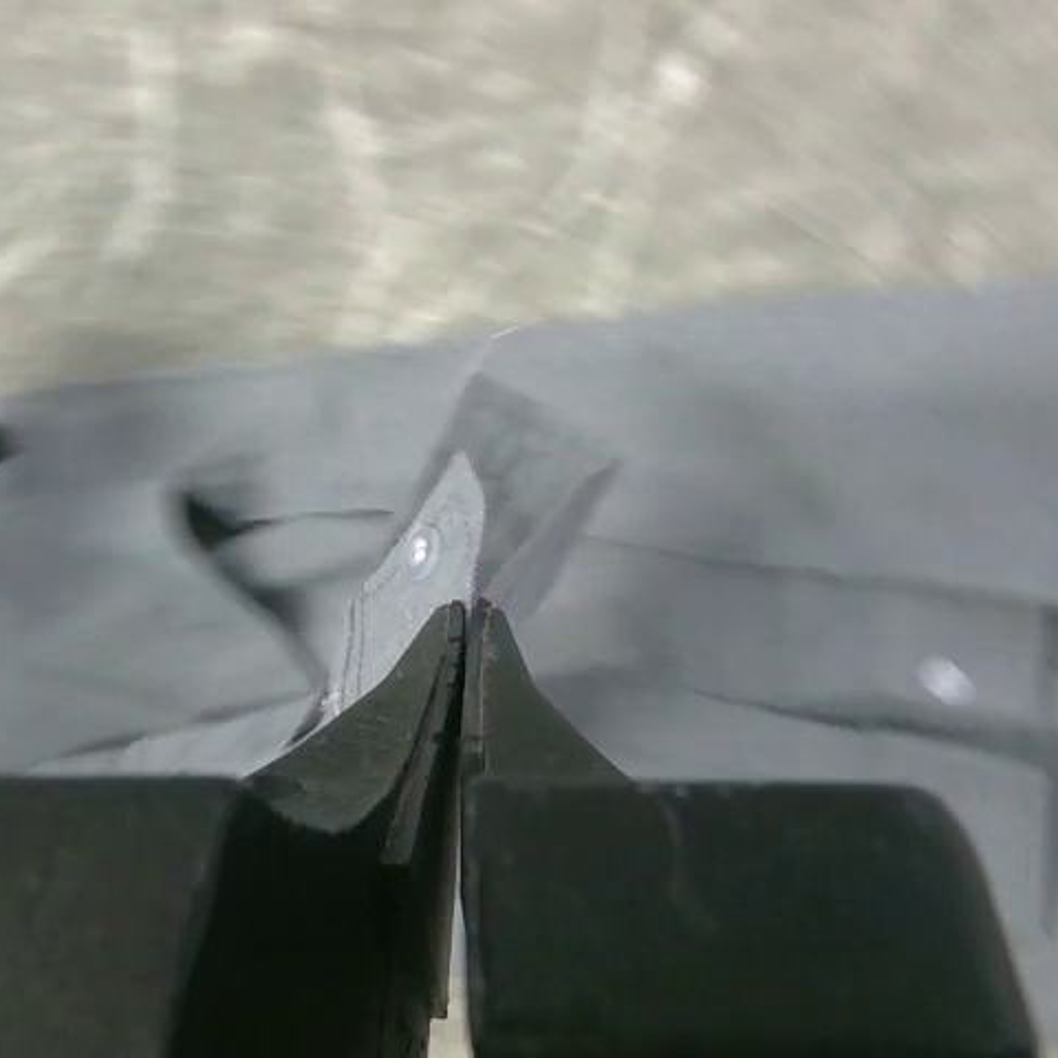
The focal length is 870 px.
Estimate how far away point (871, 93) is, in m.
0.310
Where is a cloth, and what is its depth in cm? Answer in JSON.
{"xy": [858, 534], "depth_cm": 29.7}
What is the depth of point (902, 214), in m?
0.302
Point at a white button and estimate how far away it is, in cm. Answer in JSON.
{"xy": [946, 682], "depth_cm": 28.2}
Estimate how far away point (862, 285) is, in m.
0.305
